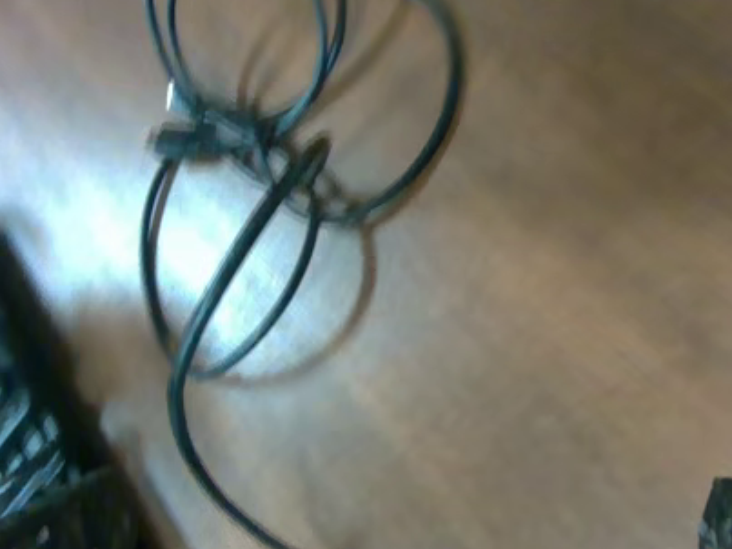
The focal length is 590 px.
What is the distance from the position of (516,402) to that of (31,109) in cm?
44.1

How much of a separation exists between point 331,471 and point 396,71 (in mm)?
215

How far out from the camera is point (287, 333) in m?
0.322

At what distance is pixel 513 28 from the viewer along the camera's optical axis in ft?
0.984

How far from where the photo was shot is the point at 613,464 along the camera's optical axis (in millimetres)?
229

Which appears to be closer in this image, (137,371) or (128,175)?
(137,371)

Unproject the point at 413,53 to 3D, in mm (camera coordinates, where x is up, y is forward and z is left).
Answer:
(121, 326, -27)

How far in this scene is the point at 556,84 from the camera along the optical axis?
281 mm

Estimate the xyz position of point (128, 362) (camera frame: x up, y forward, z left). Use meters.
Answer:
(-0.054, 0.373, 0.144)

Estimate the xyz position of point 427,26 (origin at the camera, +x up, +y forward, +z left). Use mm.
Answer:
(136, 326, -35)

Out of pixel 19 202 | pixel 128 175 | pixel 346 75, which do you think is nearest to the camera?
pixel 346 75

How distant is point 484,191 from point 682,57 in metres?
0.107

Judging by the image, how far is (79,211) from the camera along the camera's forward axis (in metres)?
0.430

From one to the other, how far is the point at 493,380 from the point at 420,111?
0.147 m

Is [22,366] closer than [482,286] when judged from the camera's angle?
No

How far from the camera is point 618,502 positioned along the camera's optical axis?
0.225 meters

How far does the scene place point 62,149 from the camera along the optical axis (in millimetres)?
457

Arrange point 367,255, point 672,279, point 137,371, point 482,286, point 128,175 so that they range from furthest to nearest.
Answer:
point 128,175
point 137,371
point 367,255
point 482,286
point 672,279

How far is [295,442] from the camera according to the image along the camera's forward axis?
0.996 ft

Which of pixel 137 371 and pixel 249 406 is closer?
pixel 249 406

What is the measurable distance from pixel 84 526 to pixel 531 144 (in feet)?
0.816

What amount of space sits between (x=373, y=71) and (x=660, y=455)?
0.245m

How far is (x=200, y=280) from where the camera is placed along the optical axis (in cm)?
36.0
